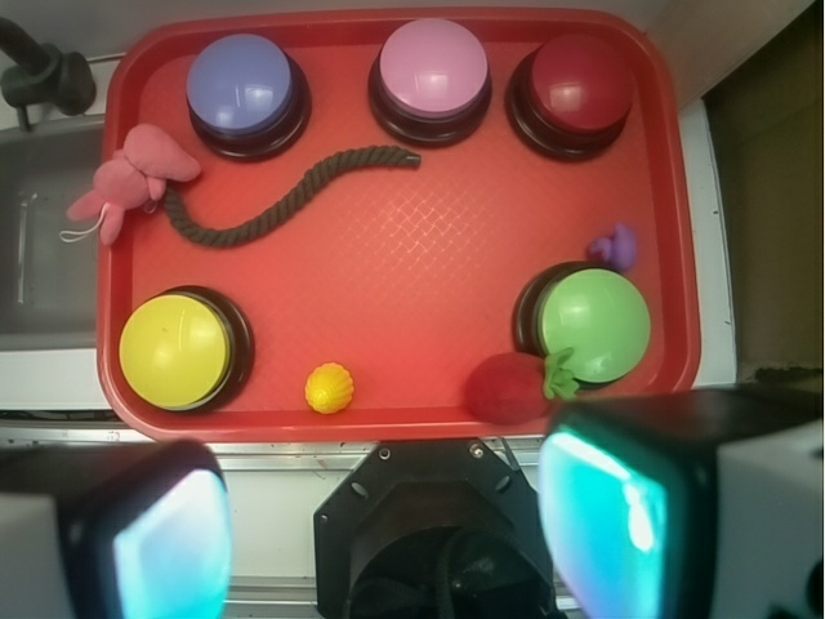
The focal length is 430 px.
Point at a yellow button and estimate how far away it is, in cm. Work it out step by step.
Position in the image: (173, 341)
Edges: (174, 294), (174, 409)
Apparent span = 409 - 294 = 115 px
Actual span ≈ 7.3 cm
Depth = focal length × actual span / apparent span = 430 × 7.3 / 115 = 27.3 cm
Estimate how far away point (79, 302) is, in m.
0.30
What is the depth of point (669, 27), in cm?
29.5
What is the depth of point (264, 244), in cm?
30.0
